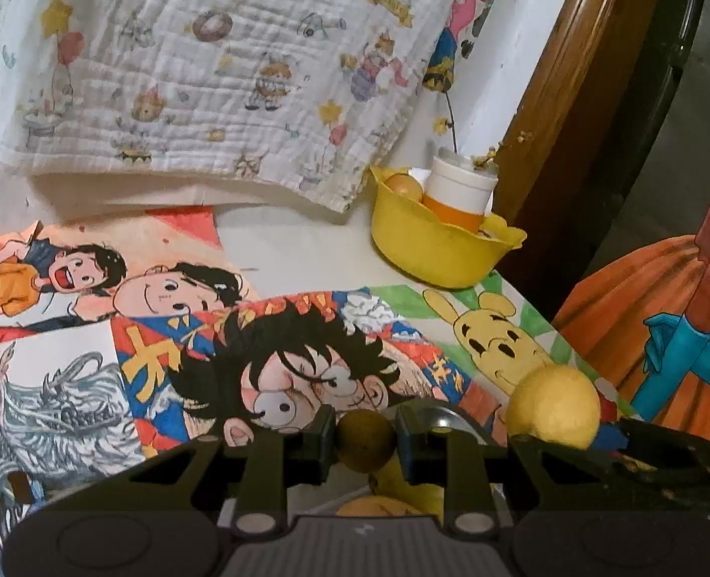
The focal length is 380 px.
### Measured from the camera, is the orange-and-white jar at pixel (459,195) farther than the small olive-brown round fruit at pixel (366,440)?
Yes.

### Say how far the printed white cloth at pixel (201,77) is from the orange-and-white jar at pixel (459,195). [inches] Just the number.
12.0

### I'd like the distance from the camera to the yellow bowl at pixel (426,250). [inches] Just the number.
16.5

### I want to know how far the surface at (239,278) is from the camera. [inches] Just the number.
13.5

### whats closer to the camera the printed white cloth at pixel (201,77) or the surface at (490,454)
surface at (490,454)

